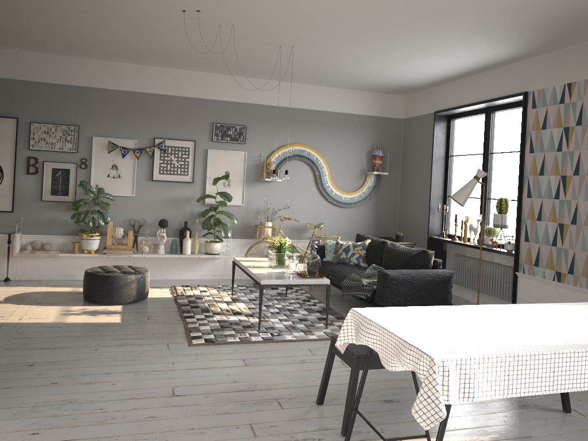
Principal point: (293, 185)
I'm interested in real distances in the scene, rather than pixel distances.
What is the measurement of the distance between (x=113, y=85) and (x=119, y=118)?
0.45 metres

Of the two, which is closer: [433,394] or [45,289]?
[433,394]

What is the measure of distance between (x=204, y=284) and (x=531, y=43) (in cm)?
496

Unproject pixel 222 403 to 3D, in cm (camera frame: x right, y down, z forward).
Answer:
(-46, 141, 329)

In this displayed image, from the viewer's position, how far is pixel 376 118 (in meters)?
8.20

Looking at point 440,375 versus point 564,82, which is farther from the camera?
point 564,82

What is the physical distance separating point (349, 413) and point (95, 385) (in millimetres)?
1755

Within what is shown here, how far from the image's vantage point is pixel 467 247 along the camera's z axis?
6588mm

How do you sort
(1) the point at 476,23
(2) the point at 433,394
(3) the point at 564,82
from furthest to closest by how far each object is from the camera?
1. (3) the point at 564,82
2. (1) the point at 476,23
3. (2) the point at 433,394

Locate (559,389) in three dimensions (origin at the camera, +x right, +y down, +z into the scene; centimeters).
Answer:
(114, 87, 218)

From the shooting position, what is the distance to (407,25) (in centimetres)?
480

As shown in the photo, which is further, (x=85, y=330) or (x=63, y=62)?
(x=63, y=62)

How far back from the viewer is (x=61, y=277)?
269 inches

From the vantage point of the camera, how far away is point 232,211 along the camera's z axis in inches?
296

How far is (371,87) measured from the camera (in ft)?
25.6

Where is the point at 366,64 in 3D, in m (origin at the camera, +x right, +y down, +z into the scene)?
(0.91, -1.52, 6.35)

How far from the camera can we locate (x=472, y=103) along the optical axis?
6.65 metres

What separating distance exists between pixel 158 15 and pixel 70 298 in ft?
10.9

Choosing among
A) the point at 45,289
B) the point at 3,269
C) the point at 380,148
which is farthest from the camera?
the point at 380,148

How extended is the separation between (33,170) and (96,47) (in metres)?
1.86

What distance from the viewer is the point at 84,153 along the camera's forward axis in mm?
6904

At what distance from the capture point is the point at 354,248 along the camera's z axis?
6.82 m

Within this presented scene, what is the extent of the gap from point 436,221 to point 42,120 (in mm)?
5642
